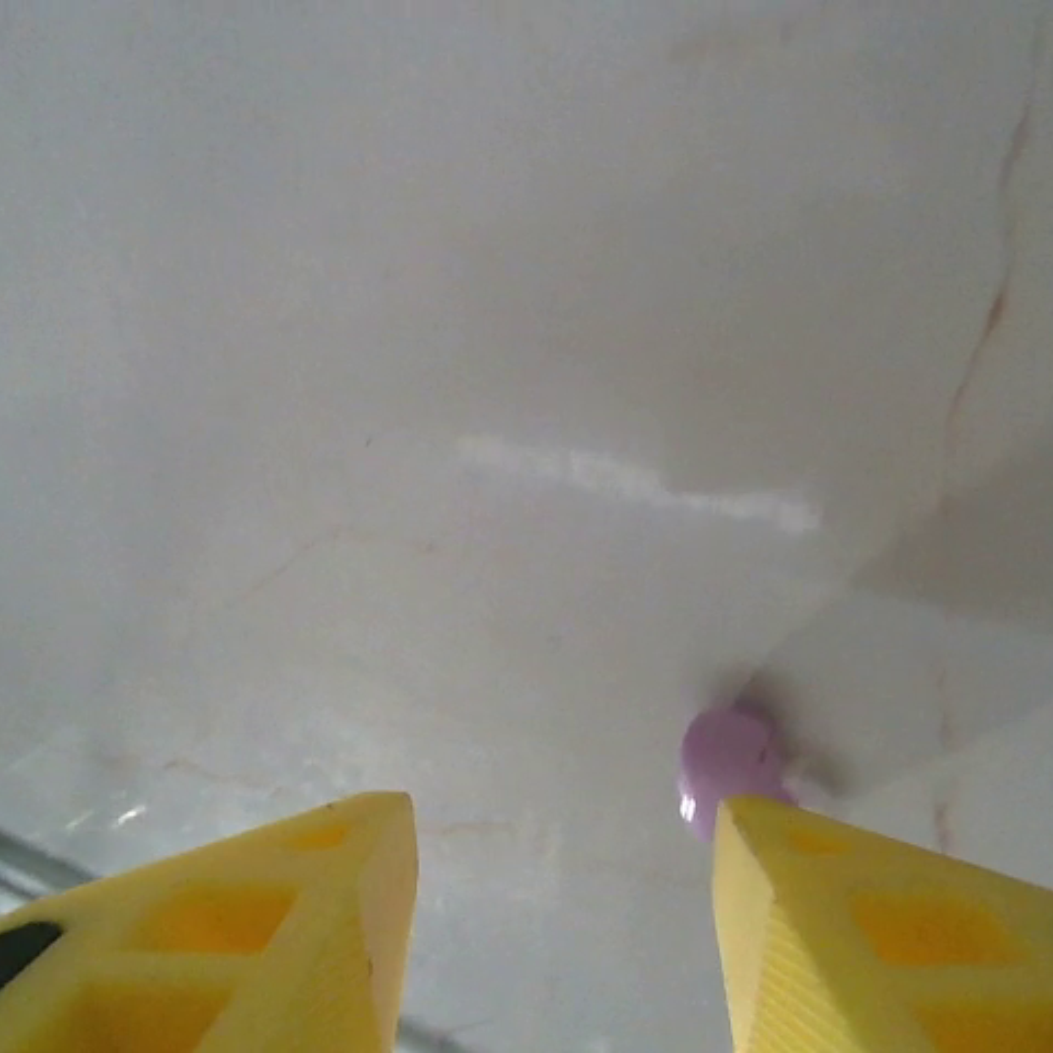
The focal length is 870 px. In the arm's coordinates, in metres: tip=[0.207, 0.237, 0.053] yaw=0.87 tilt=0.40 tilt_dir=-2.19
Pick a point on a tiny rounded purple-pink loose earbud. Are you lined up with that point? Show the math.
Tiny rounded purple-pink loose earbud: at (733, 755)
Where the gripper would land: (673, 634)
Gap right in the picture ≈ 0.012 m
Gap up in the picture ≈ -0.015 m
Picture right, in the arm's axes = (cos(yaw), sin(yaw)) = (cos(0.87), sin(0.87)) = (0.645, 0.764)
Picture up, in the arm's axes = (-sin(yaw), cos(yaw)) = (-0.764, 0.645)
Move = gap right × picture right + gap up × picture up = 0.012 × (0.645, 0.764) + (-0.015) × (-0.764, 0.645) = (0.019, -0.001) m
New position = tip + move = (0.207, 0.237) + (0.019, -0.001) = (0.226, 0.236) m
Distance to move = √(0.019² + (-0.001)²) = 0.019 m
Lined up (within 0.02 m)? 0.019 < 0.02, so yes
